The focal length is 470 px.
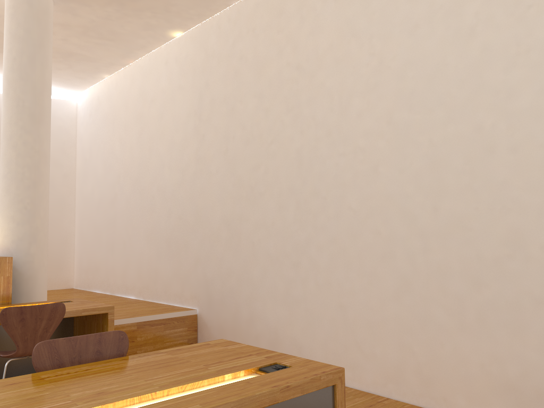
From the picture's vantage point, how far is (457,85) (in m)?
2.93

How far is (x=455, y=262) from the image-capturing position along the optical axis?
2.90 metres

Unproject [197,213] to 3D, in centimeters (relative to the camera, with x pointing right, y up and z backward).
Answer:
(-80, -10, -506)

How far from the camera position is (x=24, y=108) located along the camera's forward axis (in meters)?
4.40

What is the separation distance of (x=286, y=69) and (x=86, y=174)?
4.64m

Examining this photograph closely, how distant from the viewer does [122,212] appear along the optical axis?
644cm

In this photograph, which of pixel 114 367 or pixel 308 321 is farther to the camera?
pixel 308 321

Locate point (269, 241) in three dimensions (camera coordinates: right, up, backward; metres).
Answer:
(-0.03, -0.33, -4.18)

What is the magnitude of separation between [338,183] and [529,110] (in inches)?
55.3

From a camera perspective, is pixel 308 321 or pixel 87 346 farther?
pixel 308 321

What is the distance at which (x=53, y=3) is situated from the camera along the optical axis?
188 inches

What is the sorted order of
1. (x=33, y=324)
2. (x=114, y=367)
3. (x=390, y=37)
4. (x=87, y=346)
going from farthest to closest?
(x=390, y=37), (x=33, y=324), (x=87, y=346), (x=114, y=367)

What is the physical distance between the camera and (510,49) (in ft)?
8.86

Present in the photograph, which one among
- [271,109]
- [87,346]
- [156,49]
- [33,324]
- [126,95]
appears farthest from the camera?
[126,95]

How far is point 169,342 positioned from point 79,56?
12.9 ft

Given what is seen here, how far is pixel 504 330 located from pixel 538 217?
67cm

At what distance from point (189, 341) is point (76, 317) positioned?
4.14ft

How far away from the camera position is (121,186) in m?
6.51

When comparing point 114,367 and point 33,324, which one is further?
point 33,324

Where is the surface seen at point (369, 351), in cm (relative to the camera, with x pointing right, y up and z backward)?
(69, -105, -334)

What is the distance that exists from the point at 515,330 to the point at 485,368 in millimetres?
299

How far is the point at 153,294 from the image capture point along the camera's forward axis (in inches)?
224

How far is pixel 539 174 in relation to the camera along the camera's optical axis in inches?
101
